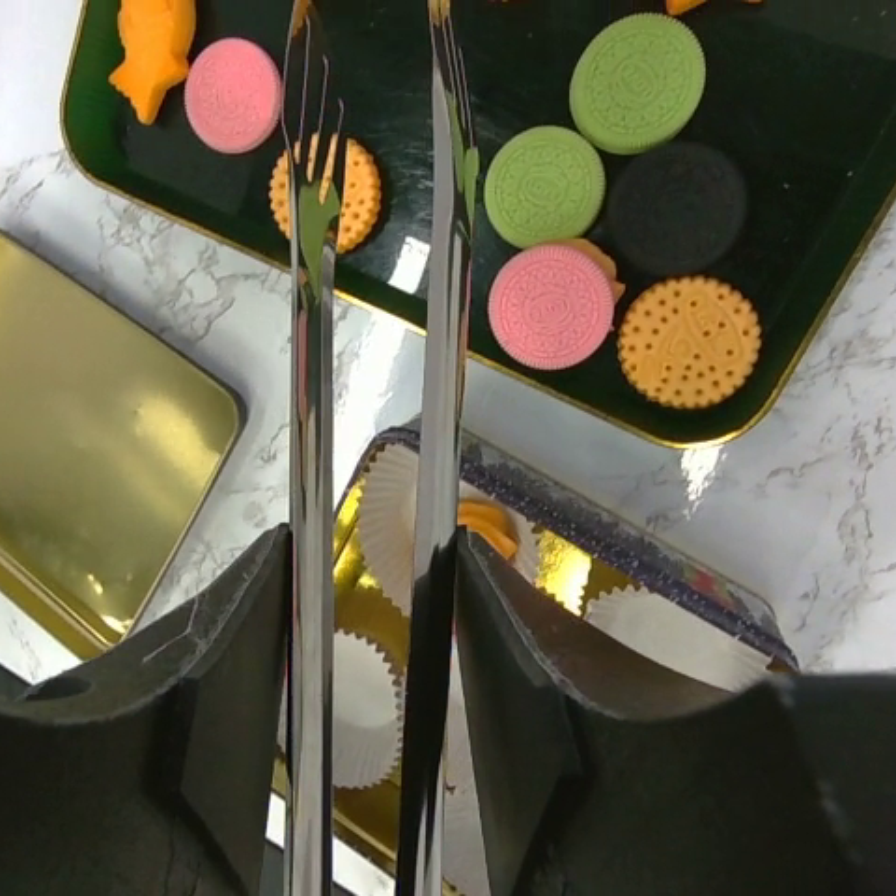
Operator: In the camera image, the orange fish at [155, 28] is absent from which side of the orange swirl cookie at [691, 331]: left or right?
1. right 2. left
Robot: 1.
Operator: Suppose the orange fish at [155, 28] leans over sideways onto the orange swirl cookie at [691, 331]. Which side of the orange fish at [155, 28] should be propped, left or right, camera's view?
1. right 2. left
Robot: 1.
